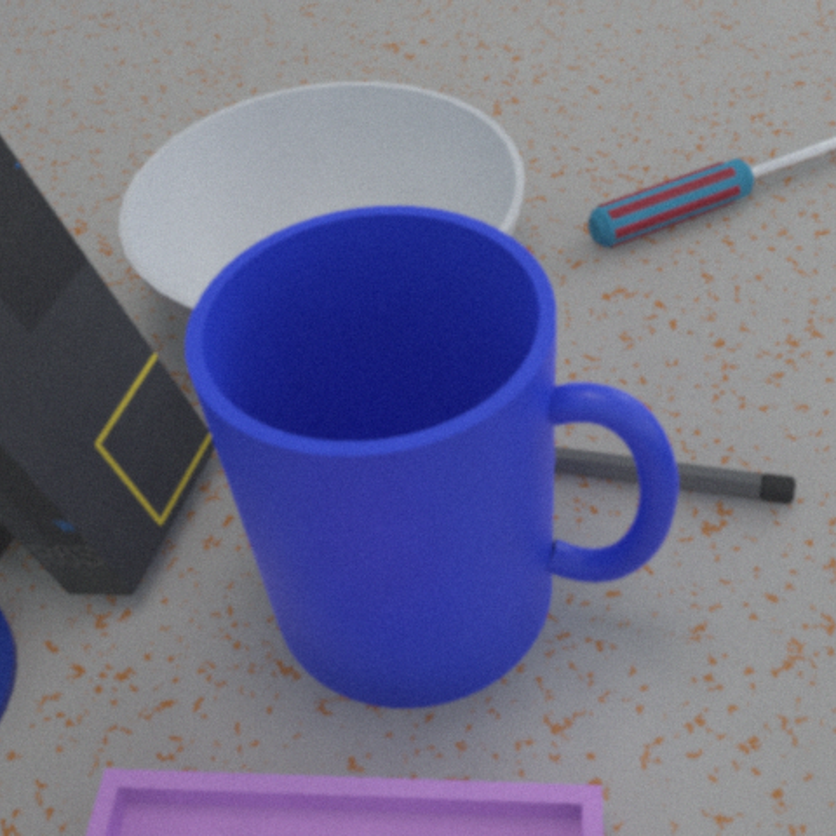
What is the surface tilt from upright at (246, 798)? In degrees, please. Approx. 4 deg.
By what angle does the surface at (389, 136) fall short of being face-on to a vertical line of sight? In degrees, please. Approx. 64 deg.
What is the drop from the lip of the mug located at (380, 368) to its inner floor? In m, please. Approx. 0.109 m.
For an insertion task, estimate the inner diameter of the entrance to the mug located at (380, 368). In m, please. Approx. 0.082 m.
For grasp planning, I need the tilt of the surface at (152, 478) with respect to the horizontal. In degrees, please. Approx. 73 deg.
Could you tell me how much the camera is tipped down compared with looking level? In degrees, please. Approx. 46 deg.
